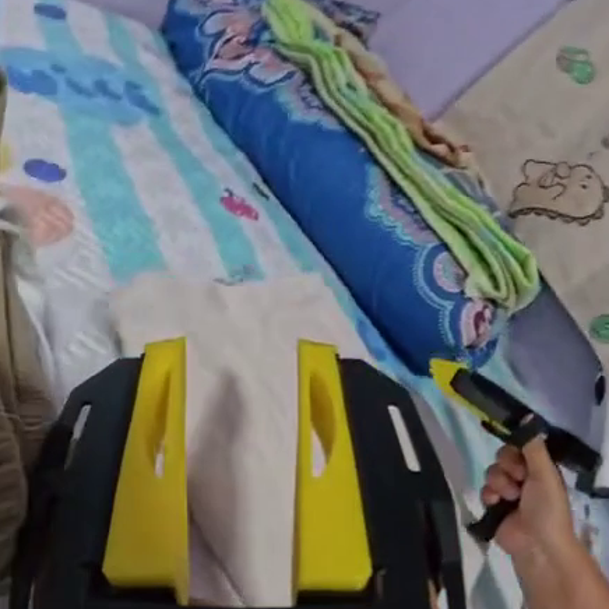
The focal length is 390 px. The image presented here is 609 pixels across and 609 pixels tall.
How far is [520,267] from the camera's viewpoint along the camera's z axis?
47.5cm

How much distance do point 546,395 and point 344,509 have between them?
0.95 m

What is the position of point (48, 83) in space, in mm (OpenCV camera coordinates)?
(-274, -258, 342)

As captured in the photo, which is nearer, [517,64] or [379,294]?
[379,294]

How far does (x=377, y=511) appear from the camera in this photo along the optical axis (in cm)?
7.1

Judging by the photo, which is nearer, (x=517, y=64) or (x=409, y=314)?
(x=409, y=314)

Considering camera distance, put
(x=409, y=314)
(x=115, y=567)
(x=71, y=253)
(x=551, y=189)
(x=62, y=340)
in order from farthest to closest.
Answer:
(x=551, y=189) → (x=409, y=314) → (x=71, y=253) → (x=62, y=340) → (x=115, y=567)

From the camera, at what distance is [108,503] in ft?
0.21

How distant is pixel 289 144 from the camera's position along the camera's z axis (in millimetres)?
559

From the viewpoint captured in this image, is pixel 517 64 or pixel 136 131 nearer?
pixel 136 131

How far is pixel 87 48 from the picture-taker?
0.46m

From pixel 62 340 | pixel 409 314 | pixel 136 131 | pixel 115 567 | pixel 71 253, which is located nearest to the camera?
pixel 115 567

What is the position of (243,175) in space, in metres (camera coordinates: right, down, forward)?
(-0.082, -0.184, 0.539)

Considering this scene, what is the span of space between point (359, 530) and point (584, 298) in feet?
2.77

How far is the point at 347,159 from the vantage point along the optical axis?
53.7 centimetres

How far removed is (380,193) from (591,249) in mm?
520

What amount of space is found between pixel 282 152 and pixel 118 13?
0.54 metres

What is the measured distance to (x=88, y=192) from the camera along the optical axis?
28.6 centimetres

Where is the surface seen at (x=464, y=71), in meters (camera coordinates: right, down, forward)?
(0.419, -0.590, 0.876)

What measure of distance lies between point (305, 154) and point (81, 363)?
0.46 m

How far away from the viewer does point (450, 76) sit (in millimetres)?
898

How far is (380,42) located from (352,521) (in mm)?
1262

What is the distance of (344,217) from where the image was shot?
52.2cm
